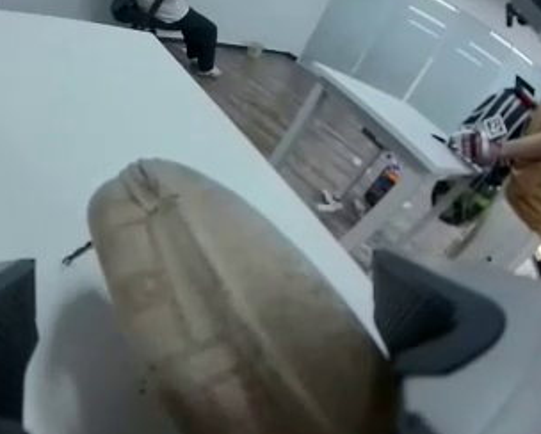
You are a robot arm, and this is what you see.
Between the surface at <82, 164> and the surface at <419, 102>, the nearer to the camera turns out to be the surface at <82, 164>.
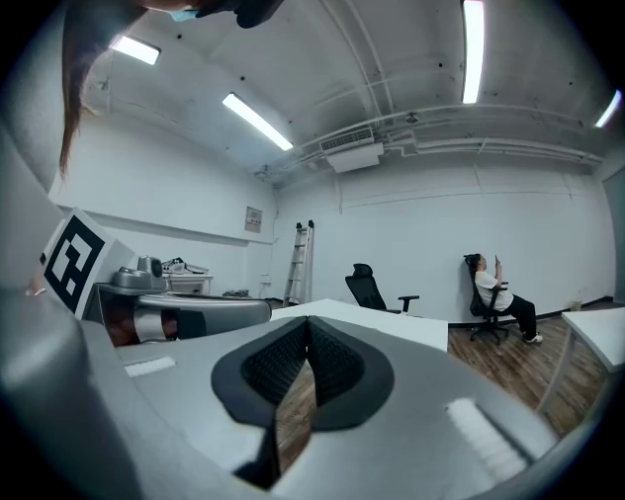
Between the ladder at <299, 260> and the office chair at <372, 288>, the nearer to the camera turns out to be the office chair.
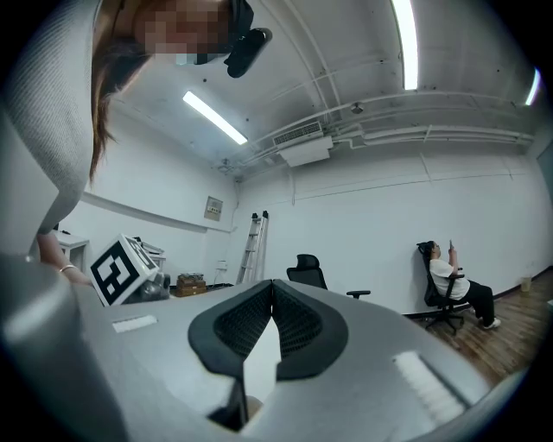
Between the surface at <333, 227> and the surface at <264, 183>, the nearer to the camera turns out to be the surface at <333, 227>.
